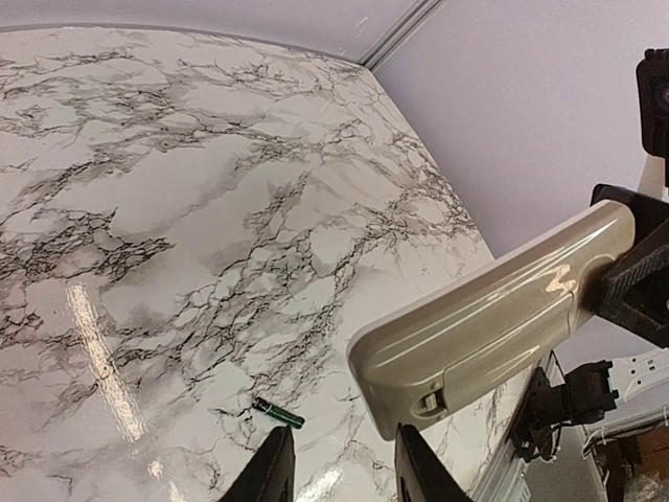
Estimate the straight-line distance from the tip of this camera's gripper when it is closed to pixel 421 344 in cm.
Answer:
3.6

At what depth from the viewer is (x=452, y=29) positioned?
2.032ft

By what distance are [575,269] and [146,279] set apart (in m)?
0.265

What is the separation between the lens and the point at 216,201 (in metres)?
0.312

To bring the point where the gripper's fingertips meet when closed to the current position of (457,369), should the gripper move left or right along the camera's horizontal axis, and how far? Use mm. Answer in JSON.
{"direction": "right", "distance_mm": 34}

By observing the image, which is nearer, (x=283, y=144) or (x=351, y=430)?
(x=351, y=430)

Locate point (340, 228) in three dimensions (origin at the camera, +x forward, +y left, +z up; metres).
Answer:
(0.401, 0.001, 0.034)

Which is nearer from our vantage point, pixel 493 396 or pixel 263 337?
pixel 263 337

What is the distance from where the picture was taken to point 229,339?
0.855 ft

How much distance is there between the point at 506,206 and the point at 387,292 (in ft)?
1.320

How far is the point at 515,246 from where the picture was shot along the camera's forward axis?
25.93 inches

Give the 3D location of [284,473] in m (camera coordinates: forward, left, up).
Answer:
(0.078, 0.014, -0.055)

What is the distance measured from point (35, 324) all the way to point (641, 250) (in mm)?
331

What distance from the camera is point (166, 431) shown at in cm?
19.9

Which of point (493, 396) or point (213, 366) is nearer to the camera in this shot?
point (213, 366)

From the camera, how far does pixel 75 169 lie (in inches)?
9.10

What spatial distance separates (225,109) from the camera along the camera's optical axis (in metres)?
0.373

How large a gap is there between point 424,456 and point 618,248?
10.6 cm

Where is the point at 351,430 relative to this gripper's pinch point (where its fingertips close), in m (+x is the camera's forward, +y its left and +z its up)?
(0.194, -0.008, -0.099)

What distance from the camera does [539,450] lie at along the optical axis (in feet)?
1.418

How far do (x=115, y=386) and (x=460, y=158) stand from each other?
703 millimetres

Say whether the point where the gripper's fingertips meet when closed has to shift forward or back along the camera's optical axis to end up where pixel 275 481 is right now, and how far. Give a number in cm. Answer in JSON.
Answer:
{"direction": "back", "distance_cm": 2.5}

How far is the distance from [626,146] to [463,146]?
335mm

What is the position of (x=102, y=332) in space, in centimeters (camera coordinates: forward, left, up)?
(20.1, 16.3, -5.0)

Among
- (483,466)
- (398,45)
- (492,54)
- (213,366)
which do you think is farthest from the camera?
(398,45)

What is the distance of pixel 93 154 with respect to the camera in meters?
0.247

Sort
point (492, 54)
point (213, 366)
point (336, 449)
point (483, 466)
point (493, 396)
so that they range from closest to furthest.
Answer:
point (213, 366), point (336, 449), point (483, 466), point (493, 396), point (492, 54)
